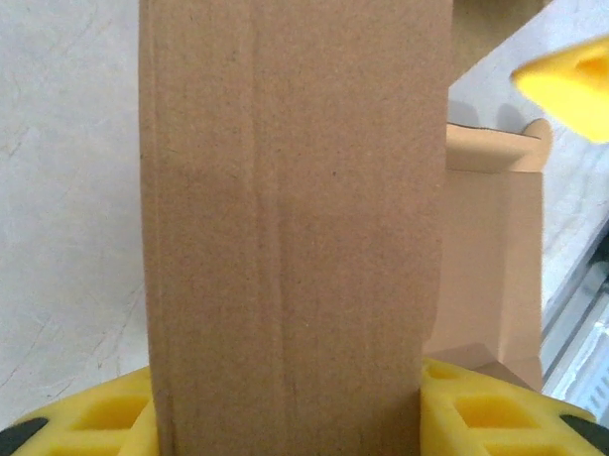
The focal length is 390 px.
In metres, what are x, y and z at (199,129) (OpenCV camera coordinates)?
(-0.015, -0.014, 0.057)

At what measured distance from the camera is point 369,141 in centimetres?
6.2

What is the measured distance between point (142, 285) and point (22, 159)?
0.263 ft

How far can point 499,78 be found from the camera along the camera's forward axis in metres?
0.291

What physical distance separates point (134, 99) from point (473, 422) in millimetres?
196

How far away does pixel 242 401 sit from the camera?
6.0 cm

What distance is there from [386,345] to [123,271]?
167 mm

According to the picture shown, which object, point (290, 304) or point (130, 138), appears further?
point (130, 138)

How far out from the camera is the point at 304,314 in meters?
0.062

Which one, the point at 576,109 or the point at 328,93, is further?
the point at 576,109

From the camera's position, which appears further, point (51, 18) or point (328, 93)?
point (51, 18)

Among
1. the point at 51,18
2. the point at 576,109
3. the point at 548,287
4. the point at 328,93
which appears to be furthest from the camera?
the point at 548,287

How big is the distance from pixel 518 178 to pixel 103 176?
270mm

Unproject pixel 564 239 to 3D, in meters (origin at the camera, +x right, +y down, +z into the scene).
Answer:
(0.219, 0.010, 0.329)

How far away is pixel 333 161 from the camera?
61mm

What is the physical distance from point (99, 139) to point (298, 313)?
0.559 ft

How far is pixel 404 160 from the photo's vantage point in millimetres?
64

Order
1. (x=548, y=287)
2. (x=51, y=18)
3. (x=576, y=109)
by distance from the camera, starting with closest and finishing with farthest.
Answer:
(x=576, y=109), (x=51, y=18), (x=548, y=287)

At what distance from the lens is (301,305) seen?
61 millimetres

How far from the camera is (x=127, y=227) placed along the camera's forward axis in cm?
19.5

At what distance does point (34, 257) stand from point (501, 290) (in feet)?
0.946

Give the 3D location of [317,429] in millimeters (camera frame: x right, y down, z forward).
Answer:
(2, 33, 64)

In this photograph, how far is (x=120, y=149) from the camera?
0.192 metres
